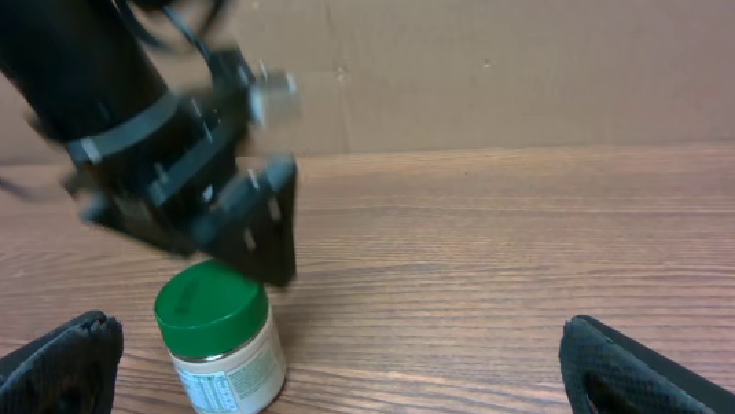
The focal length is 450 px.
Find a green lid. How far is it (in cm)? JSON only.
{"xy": [210, 304], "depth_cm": 26.3}
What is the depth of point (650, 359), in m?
0.07
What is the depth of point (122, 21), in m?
0.20
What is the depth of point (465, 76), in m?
0.58
